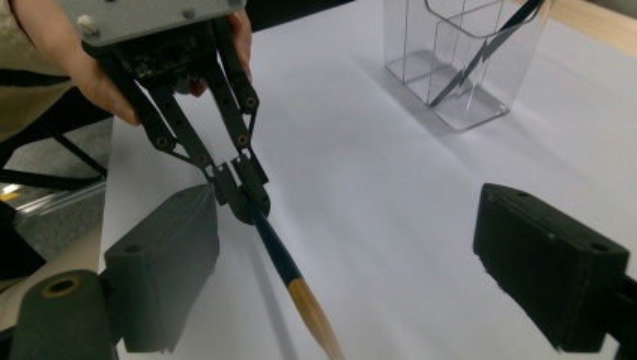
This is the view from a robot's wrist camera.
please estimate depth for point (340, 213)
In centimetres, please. 24.2
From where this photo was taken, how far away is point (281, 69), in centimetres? 38.0
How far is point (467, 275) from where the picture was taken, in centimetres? 19.9
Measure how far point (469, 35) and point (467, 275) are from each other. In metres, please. 0.154
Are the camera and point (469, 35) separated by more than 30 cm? no
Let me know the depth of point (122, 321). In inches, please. 2.5
